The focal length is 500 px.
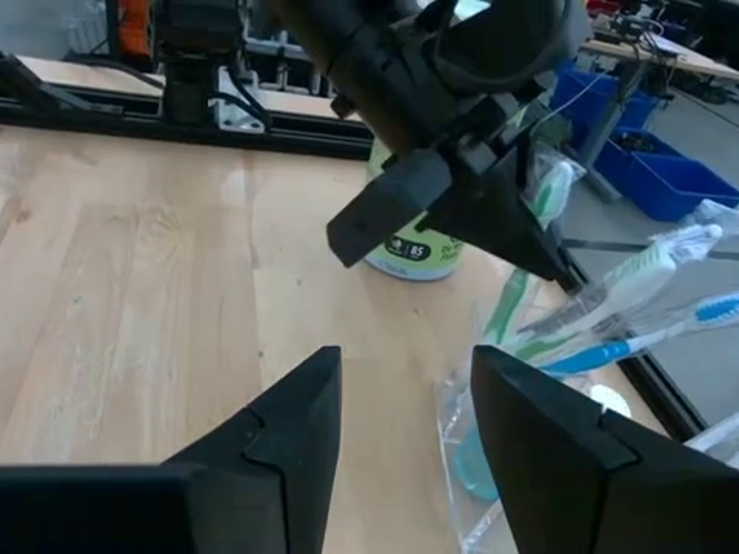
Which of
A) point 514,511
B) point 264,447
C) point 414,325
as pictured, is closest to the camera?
point 264,447

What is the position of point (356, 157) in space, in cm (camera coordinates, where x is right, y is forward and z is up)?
(-1.6, 60.5, 14.5)

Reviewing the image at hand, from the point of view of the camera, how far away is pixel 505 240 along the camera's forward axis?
0.857ft

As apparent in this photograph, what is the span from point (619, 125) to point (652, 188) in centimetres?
58.4

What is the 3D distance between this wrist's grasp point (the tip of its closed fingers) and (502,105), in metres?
0.167

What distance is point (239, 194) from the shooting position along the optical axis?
0.490m

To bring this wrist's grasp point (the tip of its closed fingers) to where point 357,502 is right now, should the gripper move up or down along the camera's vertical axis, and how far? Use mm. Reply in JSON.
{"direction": "down", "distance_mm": 110}

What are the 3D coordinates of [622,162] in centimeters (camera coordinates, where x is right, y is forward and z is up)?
(143.0, 282.2, 64.9)

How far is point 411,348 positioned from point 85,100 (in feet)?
1.424

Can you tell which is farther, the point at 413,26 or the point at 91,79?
the point at 91,79

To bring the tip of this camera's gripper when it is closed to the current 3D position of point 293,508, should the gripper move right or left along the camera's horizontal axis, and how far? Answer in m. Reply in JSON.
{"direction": "left", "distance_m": 0.018}

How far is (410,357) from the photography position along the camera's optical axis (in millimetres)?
378

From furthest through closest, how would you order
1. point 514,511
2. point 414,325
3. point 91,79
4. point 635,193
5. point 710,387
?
point 635,193 > point 710,387 > point 91,79 > point 414,325 > point 514,511

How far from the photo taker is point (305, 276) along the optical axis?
42.1 centimetres

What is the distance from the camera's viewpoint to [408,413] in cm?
33.9

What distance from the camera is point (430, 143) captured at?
0.237m

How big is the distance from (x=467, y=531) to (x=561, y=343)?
12.2 centimetres

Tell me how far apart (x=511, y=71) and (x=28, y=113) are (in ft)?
1.614

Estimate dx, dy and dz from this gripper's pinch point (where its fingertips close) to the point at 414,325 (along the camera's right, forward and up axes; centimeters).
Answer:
(2.9, 29.7, -2.1)

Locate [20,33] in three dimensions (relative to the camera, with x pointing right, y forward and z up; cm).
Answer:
(-181.7, 251.8, 127.2)

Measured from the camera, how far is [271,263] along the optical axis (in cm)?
42.3

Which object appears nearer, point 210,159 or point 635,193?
point 210,159

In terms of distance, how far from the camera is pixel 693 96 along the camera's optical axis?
16.158ft

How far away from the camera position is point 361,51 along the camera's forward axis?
9.08 inches

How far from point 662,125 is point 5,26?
4.664 meters

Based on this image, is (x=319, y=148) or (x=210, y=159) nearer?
(x=210, y=159)

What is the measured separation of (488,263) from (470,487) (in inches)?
10.01
